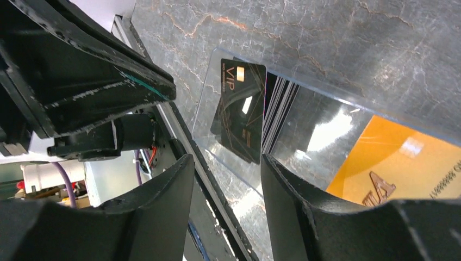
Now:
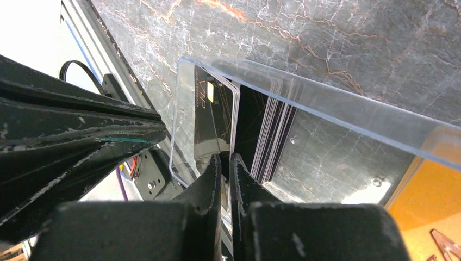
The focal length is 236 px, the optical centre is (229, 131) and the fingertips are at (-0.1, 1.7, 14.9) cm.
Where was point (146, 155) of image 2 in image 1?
[164, 144]
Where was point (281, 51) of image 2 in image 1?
[269, 47]
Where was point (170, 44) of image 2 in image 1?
[192, 52]
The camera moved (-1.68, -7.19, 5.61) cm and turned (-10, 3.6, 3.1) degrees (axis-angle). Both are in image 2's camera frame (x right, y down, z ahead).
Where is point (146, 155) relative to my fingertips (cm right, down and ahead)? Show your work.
In image 1: (164, 144)
Lens distortion: small
Without the rotation = (164, 144) rotated by (10, -3.6, -3.1) degrees = (147, 107)
Disparity in y = 107 - 155 = -48 px
Pixels from centre = 107 - 131 = -24 px
Depth = (focal length * move down - pixels from centre * move ahead) / disparity = (236 * (-7.19) - (-24) * 5.61) / (-48) = (-1696.84 - (-134.64)) / (-48) = -1562.2 / (-48) = 32.5 cm
Right of the camera = (x - centre x) * depth / focal length = (146 - 229) * 32.5 / 236 = -11.4 cm
Down from the camera = (y - centre y) * depth / focal length = (155 - 131) * 32.5 / 236 = 3.3 cm
Offset = (right, down, depth) - fingertips = (-11.4, 3.3, 32.5) - (-0.1, 1.7, 14.9) = (-11.3, 1.6, 17.6) cm
Between the fingers? no
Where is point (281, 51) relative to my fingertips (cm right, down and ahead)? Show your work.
In image 1: (269, 47)
Lens distortion: small
Without the rotation = (269, 47) rotated by (10, -3.6, -3.1) degrees = (250, -4)
Disparity in y = -4 - 51 = -55 px
Pixels from centre = -4 - 131 = -135 px
Depth = (focal length * move down - pixels from centre * move ahead) / disparity = (236 * (-7.19) - (-135) * 5.61) / (-55) = (-1696.84 - (-757.35)) / (-55) = -939.49 / (-55) = 17.1 cm
Right of the camera = (x - centre x) * depth / focal length = (281 - 229) * 17.1 / 236 = 3.8 cm
Down from the camera = (y - centre y) * depth / focal length = (51 - 131) * 17.1 / 236 = -5.8 cm
Offset = (right, down, depth) - fingertips = (3.8, -5.8, 17.1) - (-0.1, 1.7, 14.9) = (3.9, -7.5, 2.2) cm
Between the fingers? no
